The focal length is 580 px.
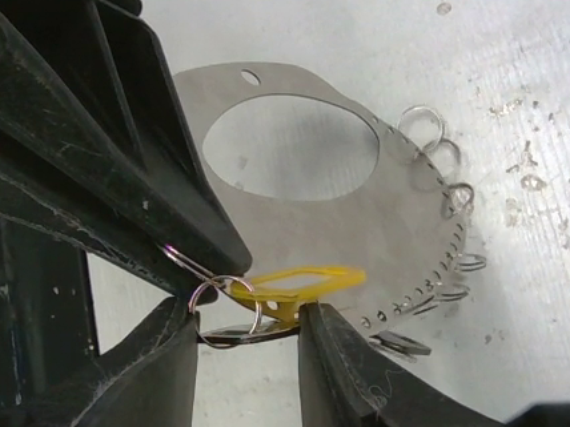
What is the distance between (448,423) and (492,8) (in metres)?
0.270

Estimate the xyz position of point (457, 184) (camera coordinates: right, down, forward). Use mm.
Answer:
(84, -14, 287)

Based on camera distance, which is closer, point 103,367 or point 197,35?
point 103,367

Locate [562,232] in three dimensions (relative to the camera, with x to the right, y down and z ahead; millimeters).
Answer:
(127, 9, 270)

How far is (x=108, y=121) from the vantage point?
0.462 ft

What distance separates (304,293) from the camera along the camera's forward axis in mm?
151

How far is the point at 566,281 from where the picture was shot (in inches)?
10.49

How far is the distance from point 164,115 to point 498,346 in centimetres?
19.6

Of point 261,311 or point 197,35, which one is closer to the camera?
point 261,311

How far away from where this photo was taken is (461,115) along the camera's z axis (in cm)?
29.2

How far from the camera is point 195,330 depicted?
13.8 centimetres

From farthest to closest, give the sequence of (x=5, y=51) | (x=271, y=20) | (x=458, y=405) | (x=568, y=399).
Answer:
(x=271, y=20) → (x=568, y=399) → (x=5, y=51) → (x=458, y=405)

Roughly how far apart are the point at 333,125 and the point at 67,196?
20.3 cm

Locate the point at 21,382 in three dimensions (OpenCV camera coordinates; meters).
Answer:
(-0.172, 0.110, 0.363)

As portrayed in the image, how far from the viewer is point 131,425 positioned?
0.081m

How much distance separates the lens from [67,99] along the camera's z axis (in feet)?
0.391

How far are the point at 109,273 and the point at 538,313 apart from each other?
24.1cm

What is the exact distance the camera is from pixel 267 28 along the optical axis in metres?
0.336

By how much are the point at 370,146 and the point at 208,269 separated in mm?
180

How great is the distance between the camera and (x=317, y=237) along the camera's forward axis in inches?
7.18

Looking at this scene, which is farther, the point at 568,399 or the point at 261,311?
the point at 568,399

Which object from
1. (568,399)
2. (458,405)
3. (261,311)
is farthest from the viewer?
(568,399)

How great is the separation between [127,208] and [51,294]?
26.6 cm
